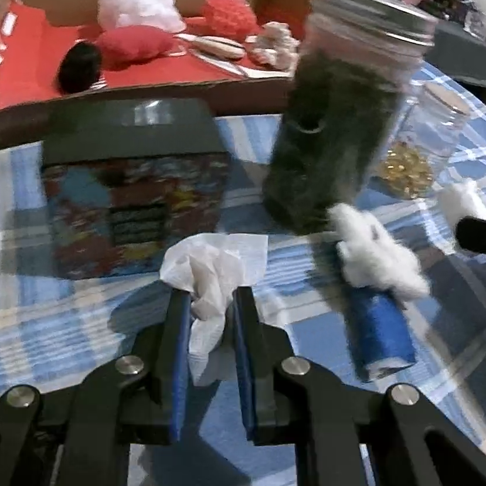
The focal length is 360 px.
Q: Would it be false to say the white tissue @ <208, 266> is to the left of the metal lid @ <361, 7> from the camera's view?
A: no
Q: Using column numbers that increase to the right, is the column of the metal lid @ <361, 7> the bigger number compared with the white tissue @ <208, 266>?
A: yes
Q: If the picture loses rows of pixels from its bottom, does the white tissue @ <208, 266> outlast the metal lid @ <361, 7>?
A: no
